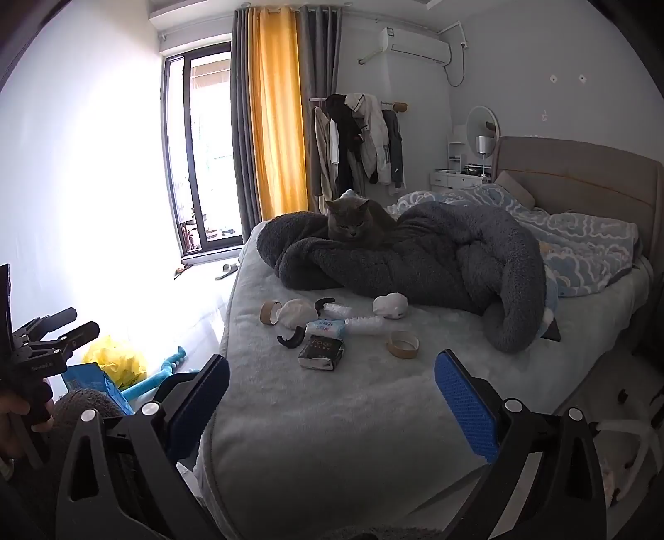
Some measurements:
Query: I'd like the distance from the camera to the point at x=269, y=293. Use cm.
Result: 61.5 centimetres
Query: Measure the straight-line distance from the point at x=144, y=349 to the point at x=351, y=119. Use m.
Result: 2.181 metres
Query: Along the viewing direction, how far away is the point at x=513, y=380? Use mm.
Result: 281 millimetres
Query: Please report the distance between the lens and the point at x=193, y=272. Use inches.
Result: 81.7 inches
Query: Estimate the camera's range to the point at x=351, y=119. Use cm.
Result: 178.0 centimetres
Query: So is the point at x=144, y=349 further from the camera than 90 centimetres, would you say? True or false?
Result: true
